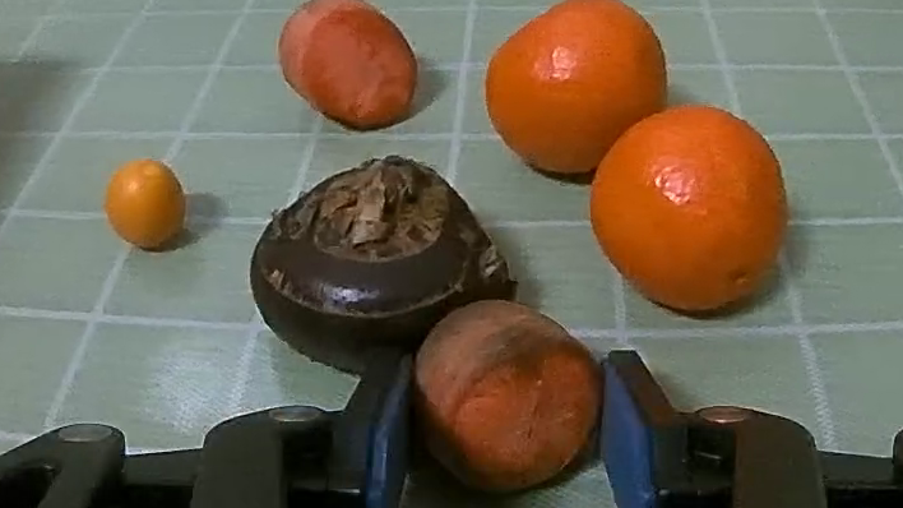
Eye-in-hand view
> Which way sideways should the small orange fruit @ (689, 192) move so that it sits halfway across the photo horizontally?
left
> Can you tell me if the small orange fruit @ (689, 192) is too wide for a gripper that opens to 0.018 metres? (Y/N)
Y
